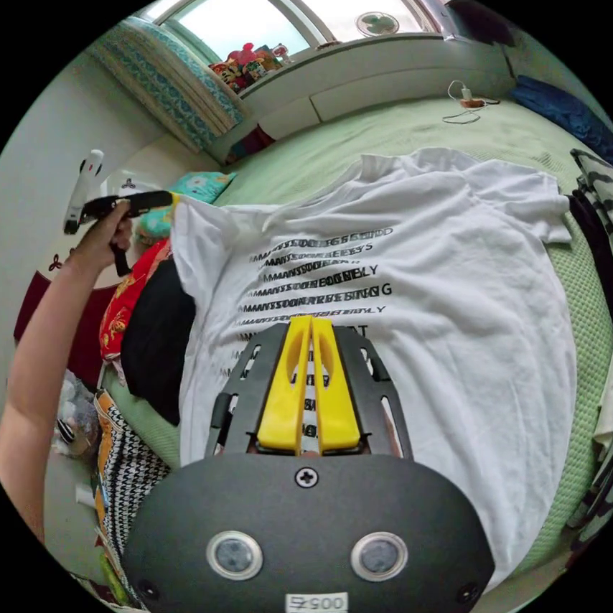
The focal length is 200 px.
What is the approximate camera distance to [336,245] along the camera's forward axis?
26.3 centimetres

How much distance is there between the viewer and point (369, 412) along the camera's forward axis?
63mm

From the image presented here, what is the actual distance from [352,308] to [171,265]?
47.5cm

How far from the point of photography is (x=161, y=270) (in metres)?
0.455

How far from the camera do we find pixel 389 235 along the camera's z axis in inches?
8.68

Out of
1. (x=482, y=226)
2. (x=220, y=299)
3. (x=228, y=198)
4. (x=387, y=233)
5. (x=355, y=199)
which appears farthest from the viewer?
(x=228, y=198)

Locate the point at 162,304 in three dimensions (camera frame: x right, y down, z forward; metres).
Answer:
(-0.312, -0.011, 0.375)

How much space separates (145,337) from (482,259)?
0.572 meters

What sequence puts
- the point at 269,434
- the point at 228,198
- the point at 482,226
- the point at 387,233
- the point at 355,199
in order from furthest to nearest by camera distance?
the point at 228,198 → the point at 355,199 → the point at 387,233 → the point at 482,226 → the point at 269,434

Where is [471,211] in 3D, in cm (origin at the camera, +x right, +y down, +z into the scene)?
(18.8, -11.6, 17.2)

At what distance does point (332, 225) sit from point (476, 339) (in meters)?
0.231

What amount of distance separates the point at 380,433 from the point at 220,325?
0.290m

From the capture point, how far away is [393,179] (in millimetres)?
264

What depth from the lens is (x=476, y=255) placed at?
15.1 centimetres

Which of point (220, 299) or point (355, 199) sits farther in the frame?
point (220, 299)

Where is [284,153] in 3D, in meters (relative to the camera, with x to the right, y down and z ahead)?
(-0.101, -0.669, 0.741)

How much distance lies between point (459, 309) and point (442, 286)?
0.092ft

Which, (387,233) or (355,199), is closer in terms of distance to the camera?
(387,233)

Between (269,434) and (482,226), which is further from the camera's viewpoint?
(482,226)

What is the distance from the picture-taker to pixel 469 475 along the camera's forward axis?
80 mm

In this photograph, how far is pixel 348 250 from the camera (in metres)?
0.248

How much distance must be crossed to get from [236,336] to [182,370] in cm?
13.6

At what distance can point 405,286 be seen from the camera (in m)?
0.182
